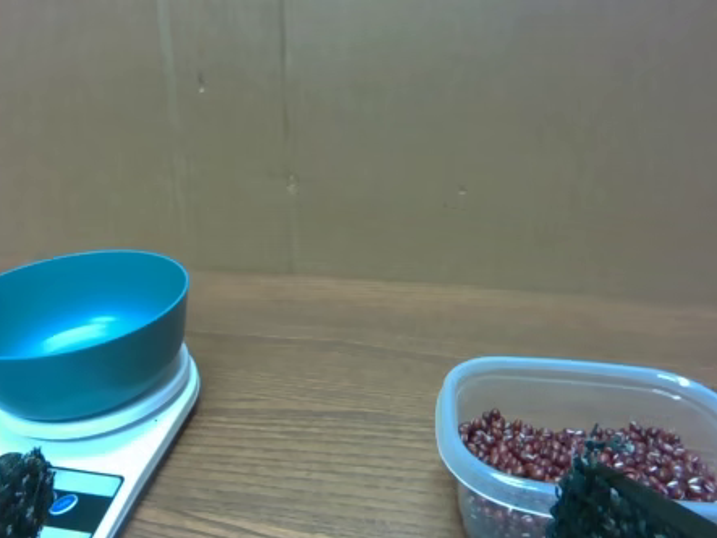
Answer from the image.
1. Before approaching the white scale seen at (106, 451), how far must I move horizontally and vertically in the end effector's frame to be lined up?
The gripper should go 13.3cm to the left and 16.6cm down.
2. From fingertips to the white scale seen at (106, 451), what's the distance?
Something like 28.8cm.
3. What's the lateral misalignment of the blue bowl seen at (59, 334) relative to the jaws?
My estimate is 20.9cm to the left.
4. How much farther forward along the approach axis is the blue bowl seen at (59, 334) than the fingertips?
Around 30.6cm to go.
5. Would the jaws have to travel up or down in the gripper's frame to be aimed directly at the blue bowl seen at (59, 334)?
In the gripper's own frame, the vertical direction toward the blue bowl seen at (59, 334) is down.
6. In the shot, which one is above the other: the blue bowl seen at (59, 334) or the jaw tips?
The blue bowl seen at (59, 334) appears above the jaw tips in the shot.
